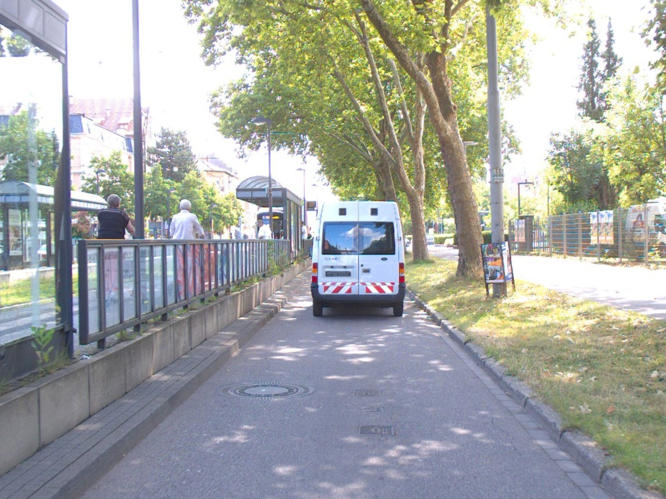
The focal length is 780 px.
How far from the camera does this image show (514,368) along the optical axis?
866 cm

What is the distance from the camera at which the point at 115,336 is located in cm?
781

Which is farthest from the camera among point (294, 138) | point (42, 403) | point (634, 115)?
point (294, 138)

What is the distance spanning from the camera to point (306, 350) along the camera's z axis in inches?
434

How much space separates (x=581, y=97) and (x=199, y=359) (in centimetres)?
4216

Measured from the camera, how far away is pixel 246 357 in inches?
412

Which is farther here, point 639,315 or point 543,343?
point 639,315

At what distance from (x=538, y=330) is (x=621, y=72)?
74.7 ft

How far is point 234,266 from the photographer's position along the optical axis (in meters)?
14.9

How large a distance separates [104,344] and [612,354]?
19.3 feet

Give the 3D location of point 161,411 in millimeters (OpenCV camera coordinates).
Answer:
(-1468, 1328, 6746)

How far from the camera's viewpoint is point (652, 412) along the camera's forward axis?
246 inches

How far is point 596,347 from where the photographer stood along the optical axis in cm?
996

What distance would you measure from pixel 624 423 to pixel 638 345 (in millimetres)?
4117

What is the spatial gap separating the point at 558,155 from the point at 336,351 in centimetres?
3358

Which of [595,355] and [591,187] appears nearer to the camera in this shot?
[595,355]

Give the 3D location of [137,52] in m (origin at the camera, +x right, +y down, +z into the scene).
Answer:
(-2.28, -2.20, 9.21)

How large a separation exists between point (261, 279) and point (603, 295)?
779 centimetres

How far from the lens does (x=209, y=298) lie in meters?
12.4

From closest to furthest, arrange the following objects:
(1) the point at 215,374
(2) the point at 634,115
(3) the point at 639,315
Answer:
(1) the point at 215,374 → (3) the point at 639,315 → (2) the point at 634,115

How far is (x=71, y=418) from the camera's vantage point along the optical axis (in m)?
5.89

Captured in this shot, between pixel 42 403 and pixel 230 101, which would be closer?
pixel 42 403

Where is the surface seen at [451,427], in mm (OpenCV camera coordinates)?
(995, 1425, 6518)
